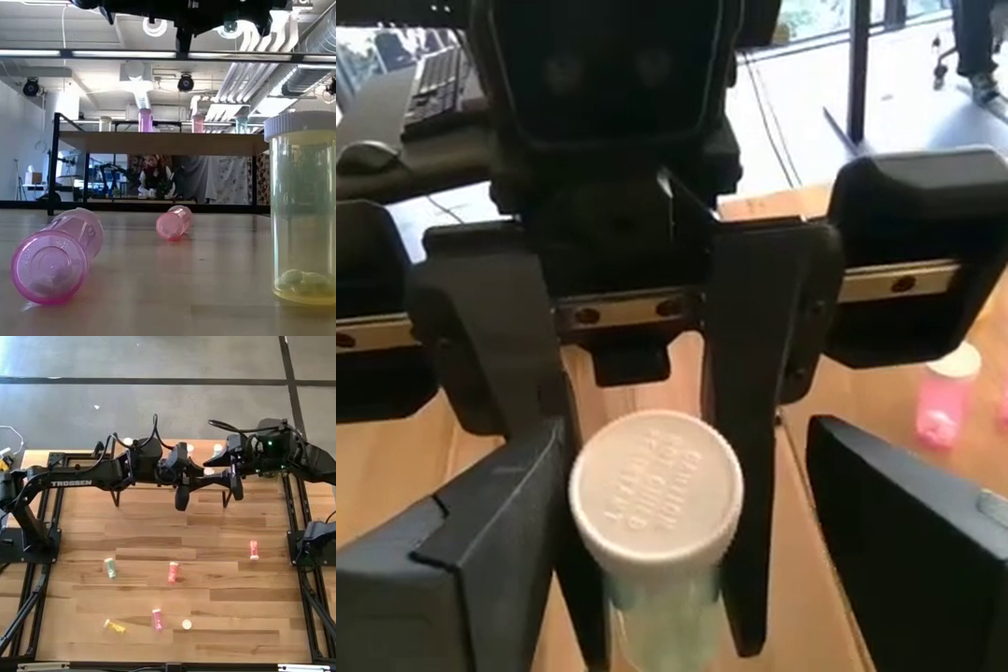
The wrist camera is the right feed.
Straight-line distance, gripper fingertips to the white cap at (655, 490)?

2.1 cm

